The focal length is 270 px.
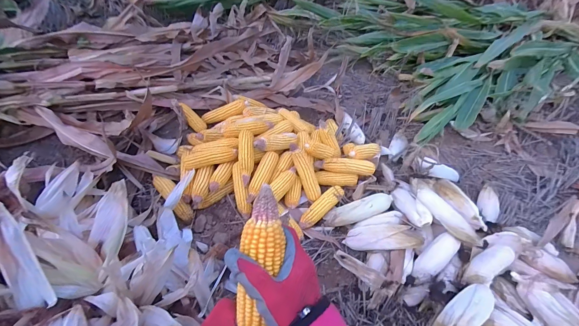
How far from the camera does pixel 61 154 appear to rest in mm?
1038

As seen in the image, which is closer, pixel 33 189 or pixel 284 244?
pixel 284 244

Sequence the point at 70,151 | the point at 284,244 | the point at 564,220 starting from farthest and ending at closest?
the point at 70,151, the point at 564,220, the point at 284,244

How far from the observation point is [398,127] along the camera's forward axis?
1.348 m

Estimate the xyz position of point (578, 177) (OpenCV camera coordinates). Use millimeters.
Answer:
(1244, 63, 1167)

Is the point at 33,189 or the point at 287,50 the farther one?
the point at 287,50

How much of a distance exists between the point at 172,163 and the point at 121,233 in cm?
42.3

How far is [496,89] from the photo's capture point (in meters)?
1.705

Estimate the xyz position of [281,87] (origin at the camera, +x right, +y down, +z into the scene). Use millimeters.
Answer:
(-39, -349, 1248)

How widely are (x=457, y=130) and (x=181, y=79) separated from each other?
4.480 feet

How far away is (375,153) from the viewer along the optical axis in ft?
3.680

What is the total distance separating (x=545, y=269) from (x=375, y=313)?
569 millimetres

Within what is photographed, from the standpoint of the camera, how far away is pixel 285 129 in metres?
1.109

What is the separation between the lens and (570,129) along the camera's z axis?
1298 millimetres

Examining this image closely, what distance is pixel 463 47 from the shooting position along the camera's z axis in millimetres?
2031

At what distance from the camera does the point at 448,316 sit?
0.638 metres

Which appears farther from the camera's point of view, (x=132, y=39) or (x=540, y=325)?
(x=132, y=39)

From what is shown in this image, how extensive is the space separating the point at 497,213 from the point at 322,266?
2.207 ft

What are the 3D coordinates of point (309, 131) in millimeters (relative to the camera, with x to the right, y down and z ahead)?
(85, -132, 1140)

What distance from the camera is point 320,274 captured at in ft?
2.747

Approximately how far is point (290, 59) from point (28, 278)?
145.5 centimetres

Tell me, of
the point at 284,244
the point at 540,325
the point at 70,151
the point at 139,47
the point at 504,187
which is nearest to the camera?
the point at 284,244

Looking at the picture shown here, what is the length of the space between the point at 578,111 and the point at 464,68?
2.193ft
